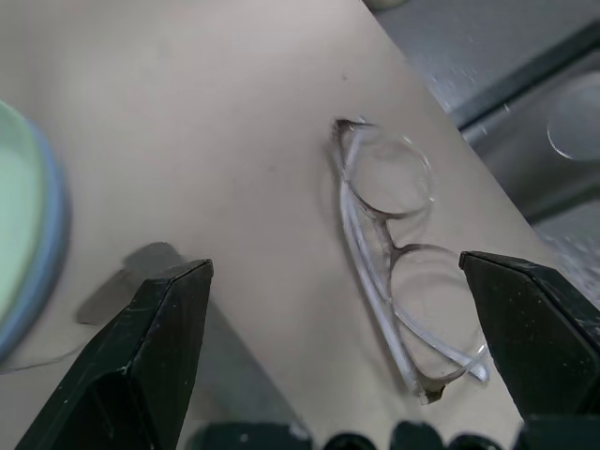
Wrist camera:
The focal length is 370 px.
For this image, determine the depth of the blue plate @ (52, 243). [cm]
18.9 centimeters, roughly.
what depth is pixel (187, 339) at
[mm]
82 millimeters or so.
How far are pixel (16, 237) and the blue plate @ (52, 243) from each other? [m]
Roughly 0.024 meters in a straight line.
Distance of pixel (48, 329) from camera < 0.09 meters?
no
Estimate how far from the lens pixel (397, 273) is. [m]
Somewhere near 0.147 meters.
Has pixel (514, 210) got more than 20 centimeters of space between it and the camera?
no
